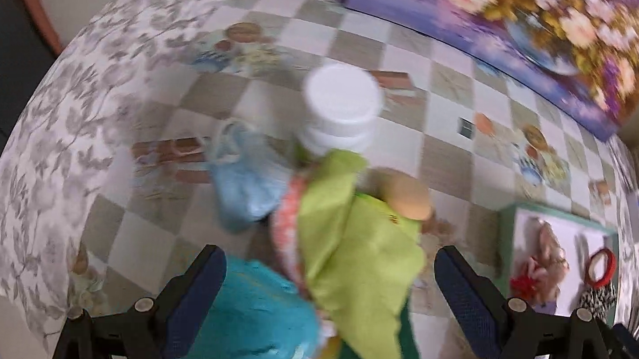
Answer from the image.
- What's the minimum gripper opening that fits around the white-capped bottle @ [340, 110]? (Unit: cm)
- I'd put it at 4.6 cm.
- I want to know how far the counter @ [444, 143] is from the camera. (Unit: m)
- I'd say 0.280 m.
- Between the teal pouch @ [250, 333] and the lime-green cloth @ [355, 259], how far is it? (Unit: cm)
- Estimated: 8.8 cm.
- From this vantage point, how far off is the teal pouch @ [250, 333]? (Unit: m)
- About 0.121 m.
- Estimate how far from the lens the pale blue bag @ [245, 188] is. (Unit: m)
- Estimated at 0.207 m.
